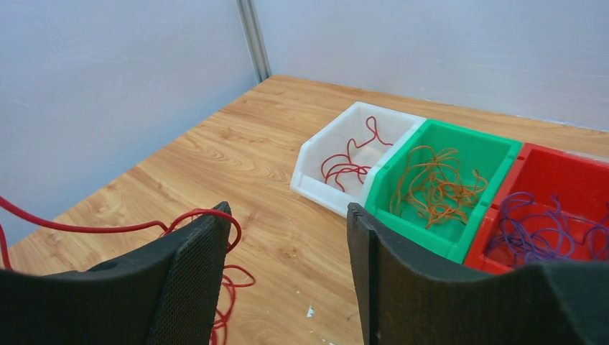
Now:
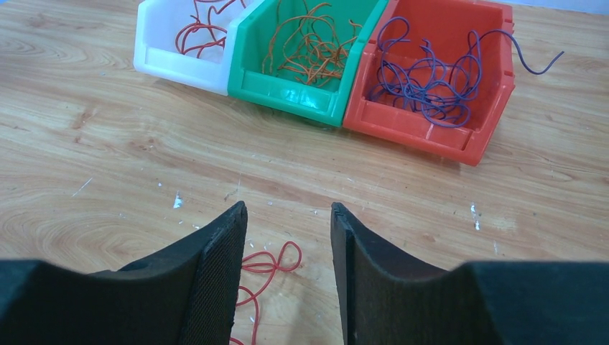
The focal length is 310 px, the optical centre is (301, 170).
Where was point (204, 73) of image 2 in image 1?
[342, 203]
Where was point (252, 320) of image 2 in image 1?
out of view
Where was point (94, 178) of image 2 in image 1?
[252, 275]
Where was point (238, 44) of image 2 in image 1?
[373, 188]
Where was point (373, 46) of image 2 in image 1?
[495, 211]
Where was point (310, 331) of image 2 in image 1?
out of view
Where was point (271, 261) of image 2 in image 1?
out of view
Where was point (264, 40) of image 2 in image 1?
[394, 181]
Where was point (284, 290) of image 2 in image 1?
out of view
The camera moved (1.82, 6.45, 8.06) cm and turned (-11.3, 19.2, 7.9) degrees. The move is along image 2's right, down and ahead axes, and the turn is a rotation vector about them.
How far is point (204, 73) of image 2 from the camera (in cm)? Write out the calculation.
In image 1: (342, 203)
Lens distortion: small
Without the rotation = (342, 203) rotated by (11.3, -19.2, -7.9) degrees = (237, 143)
Shift in y = 143 - 73 = 70 px
Pixels from centre = 143 - 170 = -27 px
Depth = (focal length × move down - pixels from centre × move ahead) / shift = (310 × 6.45 - (-27) × 8.06) / 70 = (1999.5 - (-217.62)) / 70 = 2217.12 / 70 = 31.7 cm
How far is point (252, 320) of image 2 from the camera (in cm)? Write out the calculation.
In image 1: out of view, so can't triangulate
Estimated depth ≈ 21.2 cm
